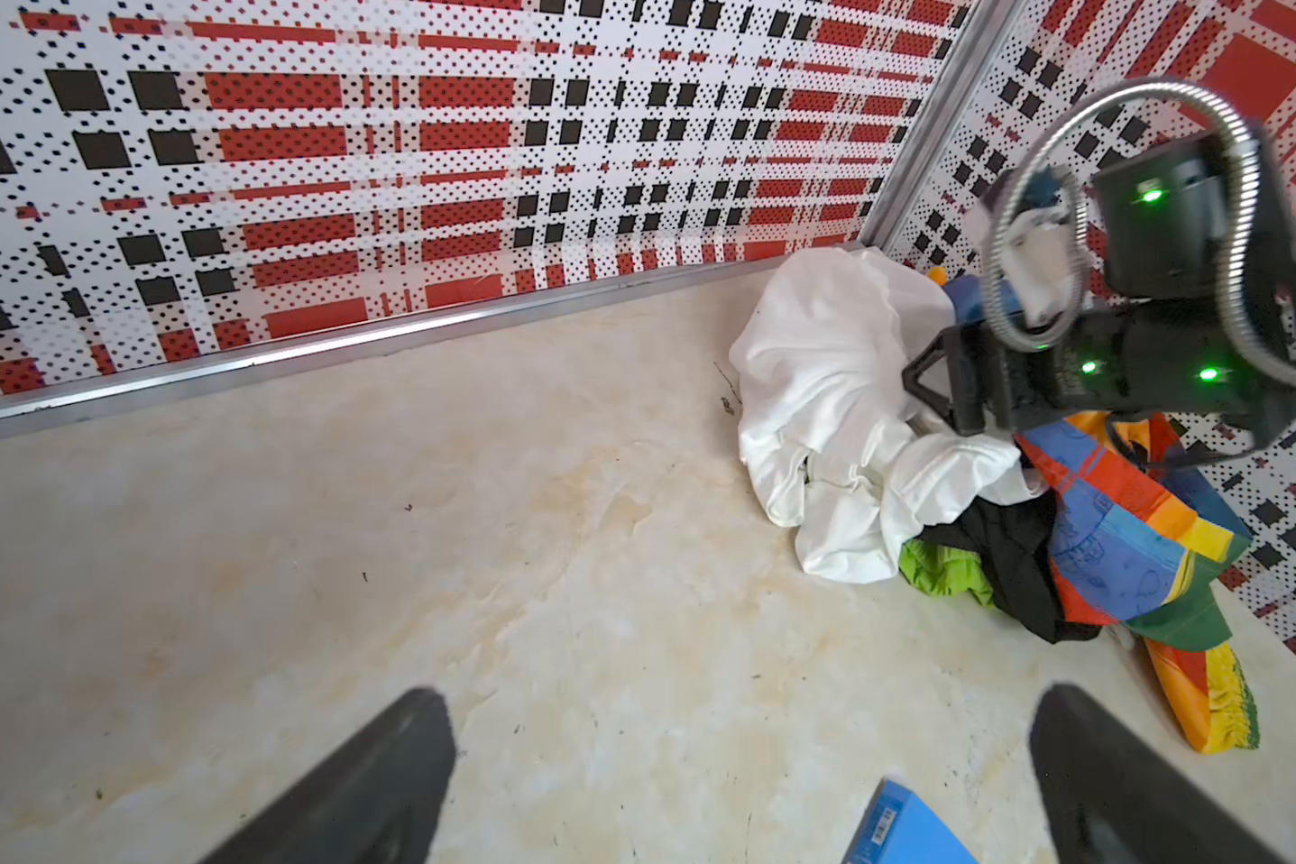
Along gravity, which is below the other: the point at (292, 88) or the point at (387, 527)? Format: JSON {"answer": "point at (387, 527)"}
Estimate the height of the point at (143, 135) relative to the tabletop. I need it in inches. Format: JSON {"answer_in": 5.5}
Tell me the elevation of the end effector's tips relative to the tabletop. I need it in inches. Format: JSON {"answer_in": 11.6}
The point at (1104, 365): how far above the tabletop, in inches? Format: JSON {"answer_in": 9.5}
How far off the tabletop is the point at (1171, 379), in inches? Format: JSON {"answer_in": 10.3}
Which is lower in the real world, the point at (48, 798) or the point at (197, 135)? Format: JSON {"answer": "point at (48, 798)"}
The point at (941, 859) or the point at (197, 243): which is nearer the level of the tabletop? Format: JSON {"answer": "point at (941, 859)"}
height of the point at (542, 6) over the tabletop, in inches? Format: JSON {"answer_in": 8.9}
